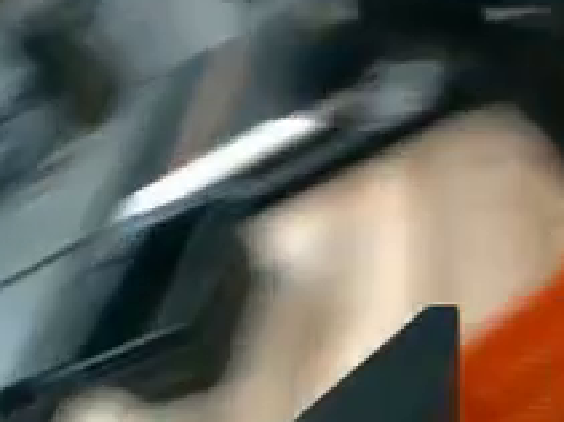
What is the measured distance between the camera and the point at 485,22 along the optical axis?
28.1 centimetres

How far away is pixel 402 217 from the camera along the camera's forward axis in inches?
25.16

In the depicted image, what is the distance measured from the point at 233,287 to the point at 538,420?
28.7cm

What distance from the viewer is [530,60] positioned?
283mm

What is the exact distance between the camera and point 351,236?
66.5 centimetres

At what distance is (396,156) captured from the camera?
0.717 m

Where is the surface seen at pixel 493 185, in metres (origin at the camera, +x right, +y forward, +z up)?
(0.149, 0.596, 0.018)

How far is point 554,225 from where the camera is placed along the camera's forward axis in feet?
1.702

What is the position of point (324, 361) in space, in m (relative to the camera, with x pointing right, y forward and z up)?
(0.030, 0.571, -0.098)

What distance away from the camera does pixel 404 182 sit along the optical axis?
2.220 feet

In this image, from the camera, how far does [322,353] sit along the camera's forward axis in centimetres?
58.0

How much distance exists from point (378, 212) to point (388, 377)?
1.933 ft

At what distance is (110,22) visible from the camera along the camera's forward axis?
4517 mm

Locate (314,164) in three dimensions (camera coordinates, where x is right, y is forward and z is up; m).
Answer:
(0.032, 0.769, 0.041)
